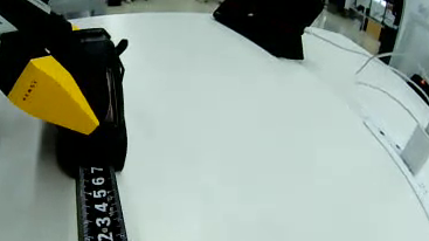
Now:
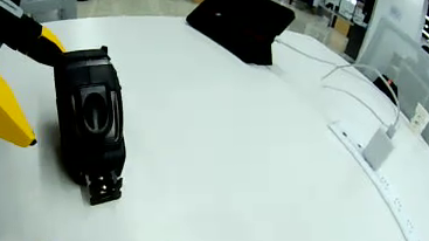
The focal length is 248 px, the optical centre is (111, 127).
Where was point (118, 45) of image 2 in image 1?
[142, 40]
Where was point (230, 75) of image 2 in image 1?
[259, 70]
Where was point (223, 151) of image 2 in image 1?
[248, 147]
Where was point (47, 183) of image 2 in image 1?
[45, 174]
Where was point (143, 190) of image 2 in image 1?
[149, 187]
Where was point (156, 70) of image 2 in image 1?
[177, 63]
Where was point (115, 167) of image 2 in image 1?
[116, 159]
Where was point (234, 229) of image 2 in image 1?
[254, 238]
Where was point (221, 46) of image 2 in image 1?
[249, 41]
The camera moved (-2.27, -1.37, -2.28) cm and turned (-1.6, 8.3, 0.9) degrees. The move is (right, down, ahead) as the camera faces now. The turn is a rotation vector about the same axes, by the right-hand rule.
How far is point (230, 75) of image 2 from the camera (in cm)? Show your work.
Match in image 1: (259, 70)
Lens distortion: too large to triangulate
Depth by eye ≈ 34.8 cm
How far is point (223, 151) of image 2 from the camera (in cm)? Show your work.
Match in image 1: (248, 147)
Lens distortion: too large to triangulate
Depth by eye ≈ 22.7 cm
